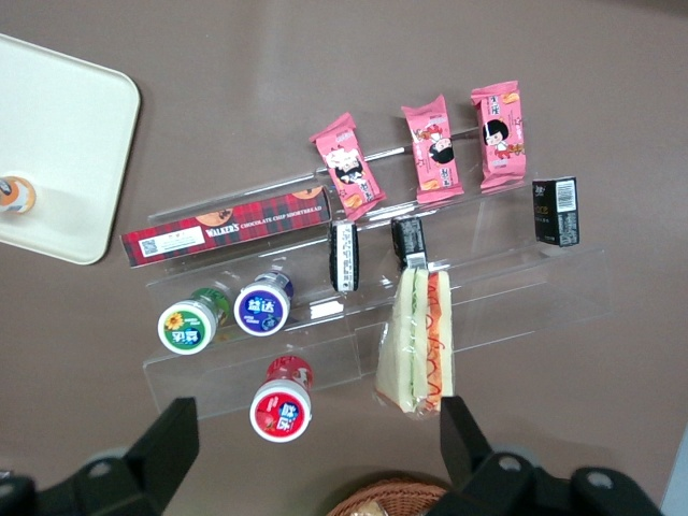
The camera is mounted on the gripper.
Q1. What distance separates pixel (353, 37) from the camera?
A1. 545 millimetres.

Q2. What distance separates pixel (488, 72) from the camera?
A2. 555 millimetres.

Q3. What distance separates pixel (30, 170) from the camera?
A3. 556 millimetres.

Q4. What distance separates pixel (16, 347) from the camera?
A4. 593 millimetres.

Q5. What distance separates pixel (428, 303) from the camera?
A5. 411 millimetres.

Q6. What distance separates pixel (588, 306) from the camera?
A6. 605 millimetres.

